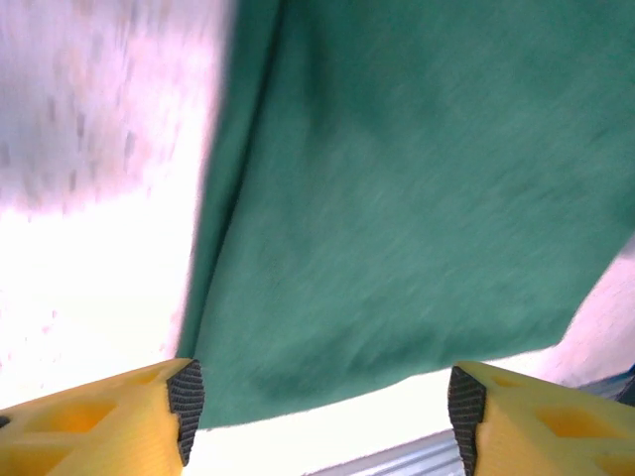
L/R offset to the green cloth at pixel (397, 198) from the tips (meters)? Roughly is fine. right by 0.03 meters
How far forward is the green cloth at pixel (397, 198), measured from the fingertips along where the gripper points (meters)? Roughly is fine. 0.09 meters
